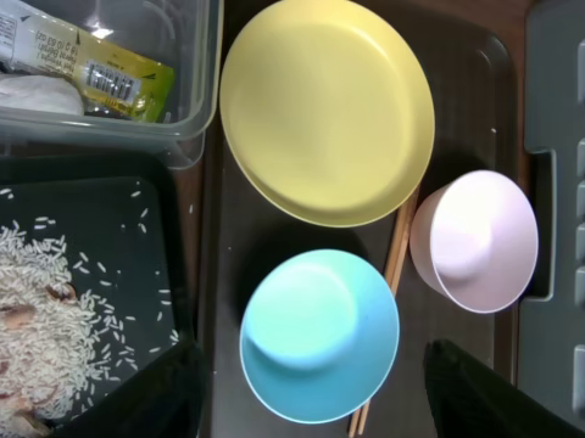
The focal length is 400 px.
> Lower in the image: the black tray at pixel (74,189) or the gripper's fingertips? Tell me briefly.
The gripper's fingertips are lower in the image.
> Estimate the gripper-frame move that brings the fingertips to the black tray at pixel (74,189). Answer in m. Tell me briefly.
Go 0.158 m left, 0.024 m down and 0.173 m forward.
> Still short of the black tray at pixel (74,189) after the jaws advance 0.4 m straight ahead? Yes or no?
No.
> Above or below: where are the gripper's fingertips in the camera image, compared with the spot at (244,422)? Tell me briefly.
The gripper's fingertips appear above the spot at (244,422) in the camera image.
